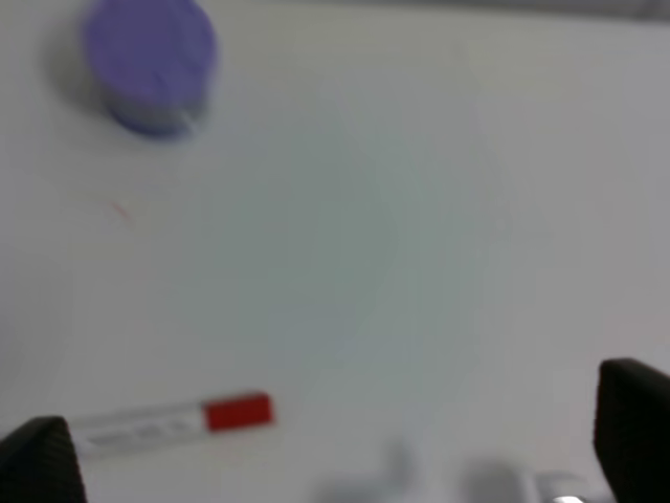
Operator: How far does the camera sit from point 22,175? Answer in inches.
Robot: About 13.4 inches
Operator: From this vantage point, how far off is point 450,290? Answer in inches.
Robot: About 15.2 inches
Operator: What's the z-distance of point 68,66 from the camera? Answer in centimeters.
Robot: About 36.7 centimeters
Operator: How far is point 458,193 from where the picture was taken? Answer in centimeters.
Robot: About 41.3 centimeters
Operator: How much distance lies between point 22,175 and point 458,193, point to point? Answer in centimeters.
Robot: About 25.6 centimeters
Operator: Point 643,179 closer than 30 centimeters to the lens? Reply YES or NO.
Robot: NO
